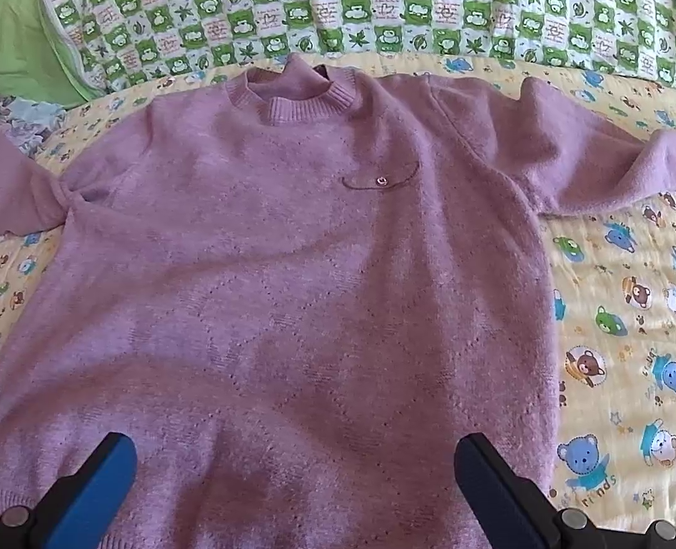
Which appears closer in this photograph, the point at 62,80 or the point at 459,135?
the point at 459,135

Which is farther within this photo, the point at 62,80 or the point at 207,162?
the point at 62,80

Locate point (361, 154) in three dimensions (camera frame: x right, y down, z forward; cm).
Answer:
(2.5, -11.7, 36.2)

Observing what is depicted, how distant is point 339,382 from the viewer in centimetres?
22.8

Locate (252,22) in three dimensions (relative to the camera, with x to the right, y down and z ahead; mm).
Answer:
(-108, -374, 465)

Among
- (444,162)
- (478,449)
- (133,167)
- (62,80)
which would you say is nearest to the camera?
(478,449)

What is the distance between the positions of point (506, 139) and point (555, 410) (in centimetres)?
25.0

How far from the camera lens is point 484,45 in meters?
0.454

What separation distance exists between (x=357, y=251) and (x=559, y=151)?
219 millimetres

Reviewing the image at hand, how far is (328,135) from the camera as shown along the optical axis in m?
0.383

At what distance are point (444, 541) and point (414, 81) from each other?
0.426m

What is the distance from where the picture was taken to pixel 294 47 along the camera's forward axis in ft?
1.631

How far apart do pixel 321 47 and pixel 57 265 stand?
454mm

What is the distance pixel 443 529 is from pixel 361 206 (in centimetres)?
25.1

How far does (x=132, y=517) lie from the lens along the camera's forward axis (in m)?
0.150

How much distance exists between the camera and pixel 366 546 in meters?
0.151

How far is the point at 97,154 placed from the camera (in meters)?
0.432

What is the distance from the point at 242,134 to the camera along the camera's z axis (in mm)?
401

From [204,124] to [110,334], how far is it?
0.906 feet

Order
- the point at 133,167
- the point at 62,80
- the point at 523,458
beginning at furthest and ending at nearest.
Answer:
the point at 62,80
the point at 133,167
the point at 523,458

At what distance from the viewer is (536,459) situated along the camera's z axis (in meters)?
0.166

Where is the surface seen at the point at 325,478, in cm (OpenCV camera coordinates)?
(-0.5, 10.5, 17.9)

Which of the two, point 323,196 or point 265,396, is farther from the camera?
point 323,196
